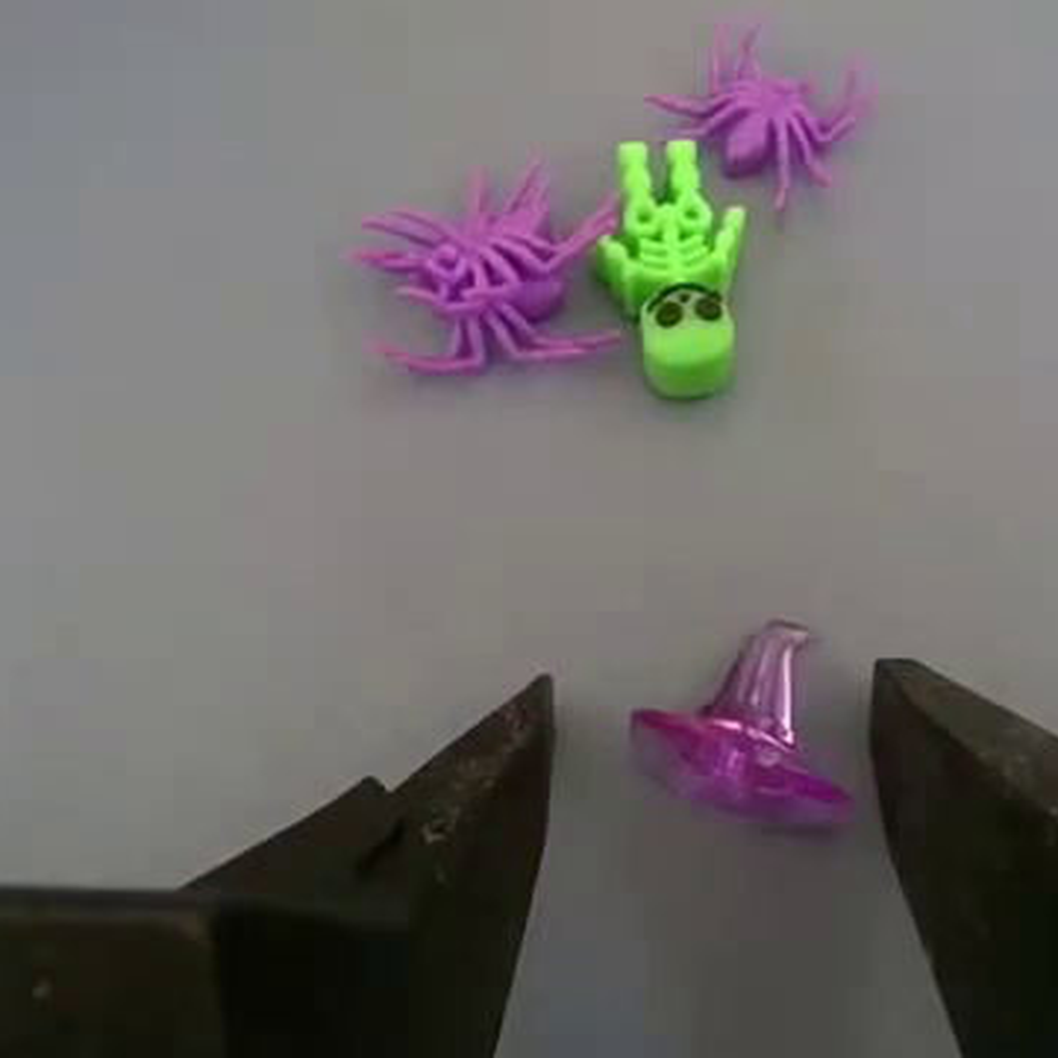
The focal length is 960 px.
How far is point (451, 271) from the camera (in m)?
0.120
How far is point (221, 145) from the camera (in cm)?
13.5
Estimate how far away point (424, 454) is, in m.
0.119
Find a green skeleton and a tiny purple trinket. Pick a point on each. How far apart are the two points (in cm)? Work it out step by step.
Green skeleton: at (665, 274), depth ≈ 11.7 cm
Tiny purple trinket: at (718, 753), depth ≈ 10.2 cm
Gap across the image ≈ 5.6 cm
Depth gap = 11.7 - 10.2 = 1.5 cm
Straight-line distance = √(gap across the image² + depth gap²) = √(5.6² + 1.5²) = 5.8 cm
